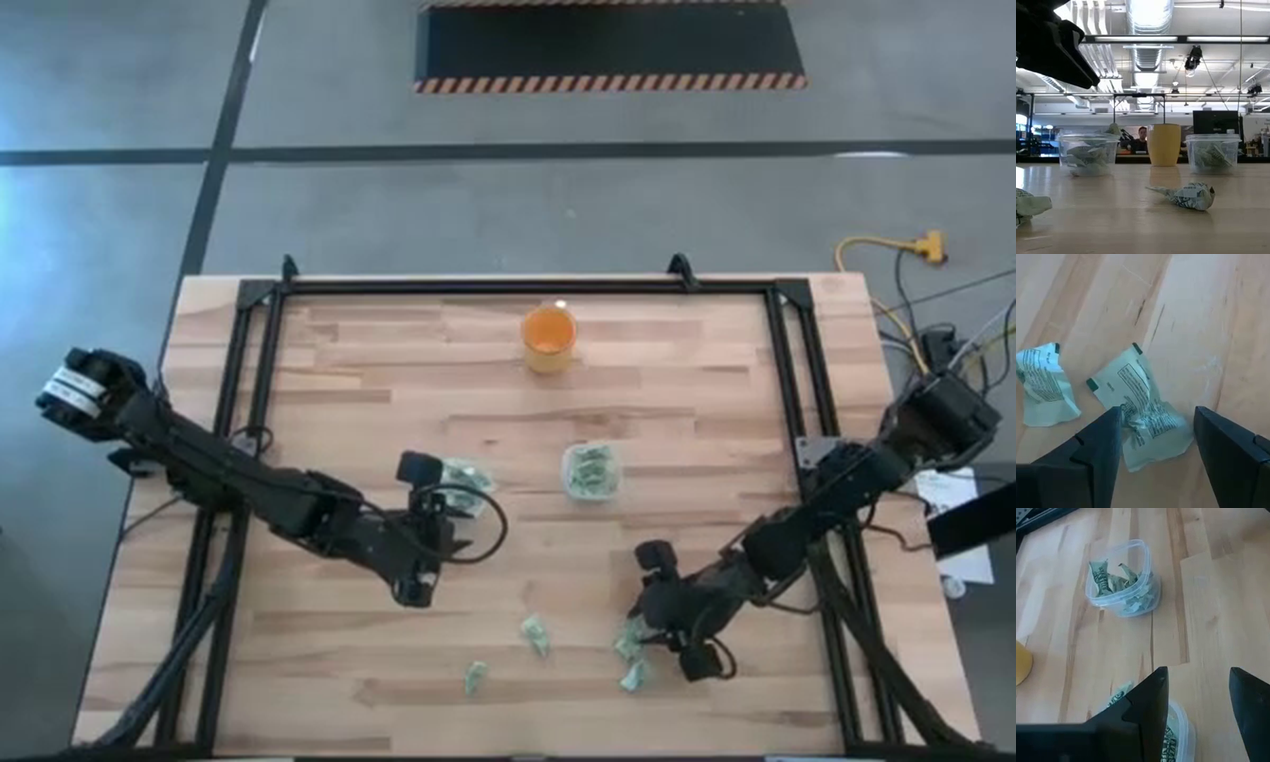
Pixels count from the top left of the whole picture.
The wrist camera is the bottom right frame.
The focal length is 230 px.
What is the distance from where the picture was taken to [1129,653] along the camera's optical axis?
28.7 cm

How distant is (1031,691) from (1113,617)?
0.154 meters

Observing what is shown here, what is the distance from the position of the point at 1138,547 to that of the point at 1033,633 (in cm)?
22.3

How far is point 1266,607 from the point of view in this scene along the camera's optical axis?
0.224 metres

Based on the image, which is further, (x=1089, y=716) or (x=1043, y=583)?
(x=1043, y=583)

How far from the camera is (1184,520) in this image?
0.352 meters

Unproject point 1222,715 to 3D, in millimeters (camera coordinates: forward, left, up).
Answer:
(200, -73, -73)

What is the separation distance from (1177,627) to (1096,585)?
0.365 feet

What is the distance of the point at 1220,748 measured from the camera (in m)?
0.189

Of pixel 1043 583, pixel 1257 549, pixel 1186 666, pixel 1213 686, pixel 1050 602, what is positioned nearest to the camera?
pixel 1213 686

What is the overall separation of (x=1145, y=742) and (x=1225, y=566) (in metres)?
0.261

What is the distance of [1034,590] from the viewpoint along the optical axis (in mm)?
470

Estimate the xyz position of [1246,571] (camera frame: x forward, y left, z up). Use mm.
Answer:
(256, -122, 76)

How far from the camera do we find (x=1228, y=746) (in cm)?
18.6

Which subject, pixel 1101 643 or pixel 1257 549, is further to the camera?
pixel 1101 643

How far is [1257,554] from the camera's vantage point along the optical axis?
0.258 metres

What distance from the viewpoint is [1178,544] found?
0.334 metres

